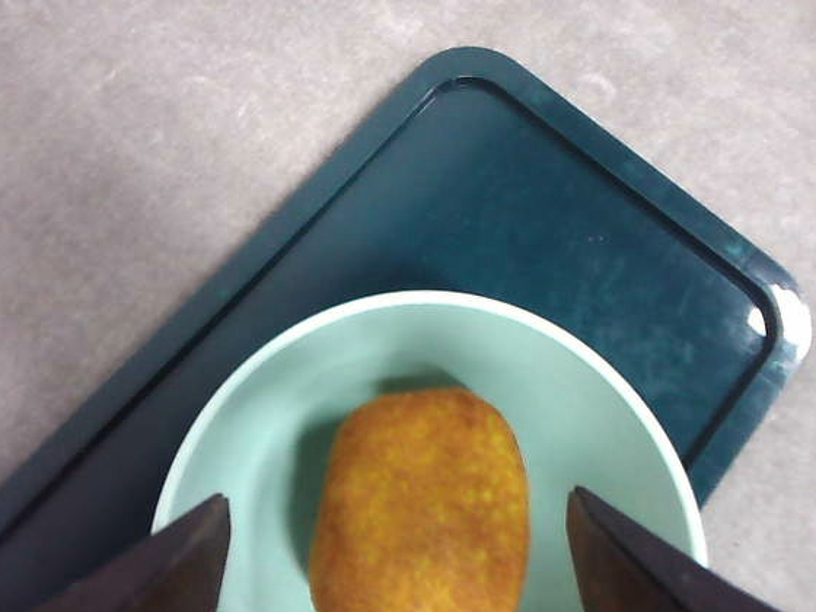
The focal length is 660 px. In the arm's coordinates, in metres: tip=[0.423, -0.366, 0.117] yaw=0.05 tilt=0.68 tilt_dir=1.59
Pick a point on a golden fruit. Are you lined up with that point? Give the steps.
Golden fruit: at (420, 529)
Spot straight below the gripper: (402, 522)
Error right in the picture ≈ 0.004 m
Error up in the picture ≈ -0.001 m
Picture right, in the arm's axes = (cos(yaw), sin(yaw)) = (cos(0.05), sin(0.05)) = (0.999, 0.050)
Picture up, in the arm's axes = (-sin(yaw), cos(yaw)) = (-0.050, 0.999)
Move = error right · picture right + error up · picture up = 0.004 · (0.999, 0.050) + (-0.001) · (-0.050, 0.999) = (0.004, -0.001) m
New position = tip + move = (0.423, -0.366) + (0.004, -0.001) = (0.427, -0.367) m
Length of the move = √(0.004² + (-0.001)²) = 0.004 m
Lined up (within 0.02 m)? 0.004 < 0.02, so yes
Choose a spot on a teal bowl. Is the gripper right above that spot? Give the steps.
Teal bowl: at (217, 439)
Spot straight below the gripper: (402, 522)
Error right in the picture ≈ -0.043 m
Error up in the picture ≈ 0.019 m
Picture right, in the arm's axes = (cos(yaw), sin(yaw)) = (cos(0.05), sin(0.05)) = (0.999, 0.050)
Picture up, in the arm's axes = (-sin(yaw), cos(yaw)) = (-0.050, 0.999)
Move = error right · picture right + error up · picture up = -0.043 · (0.999, 0.050) + 0.019 · (-0.050, 0.999) = (-0.044, 0.017) m
New position = tip + move = (0.423, -0.366) + (-0.044, 0.017) = (0.379, -0.349) m
Length of the move = √((-0.044)² + 0.017²) = 0.047 m
Lined up (within 0.02 m)? 0.047 ≥ 0.02, so no
